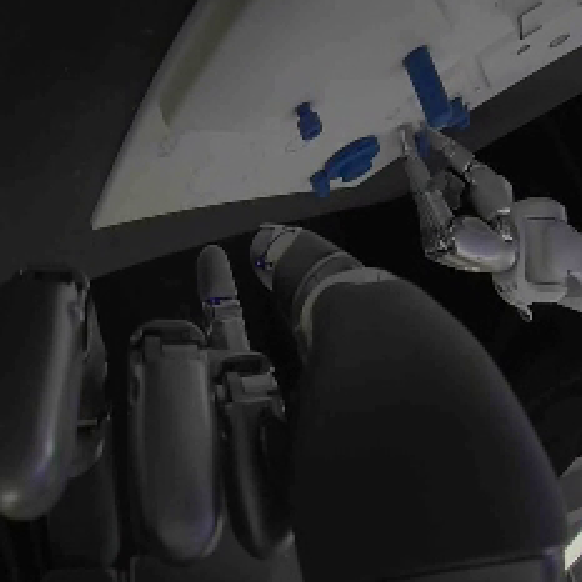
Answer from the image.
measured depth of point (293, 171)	31.6 centimeters.
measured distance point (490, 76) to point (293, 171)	21.3 centimeters.
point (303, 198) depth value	43.0 centimeters.
